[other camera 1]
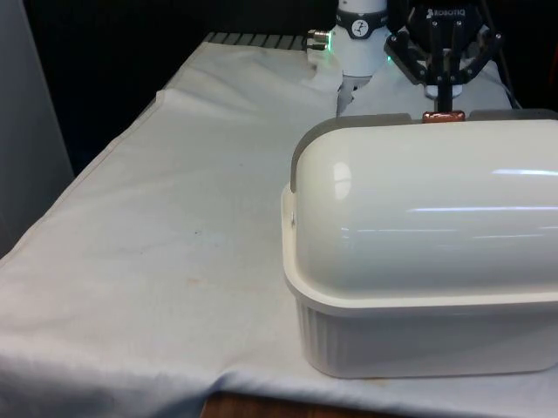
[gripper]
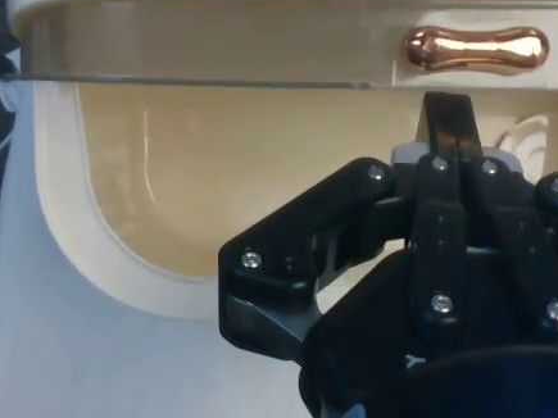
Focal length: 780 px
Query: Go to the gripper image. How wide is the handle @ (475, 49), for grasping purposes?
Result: 0.012 meters
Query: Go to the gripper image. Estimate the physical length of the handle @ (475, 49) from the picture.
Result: 0.045 meters
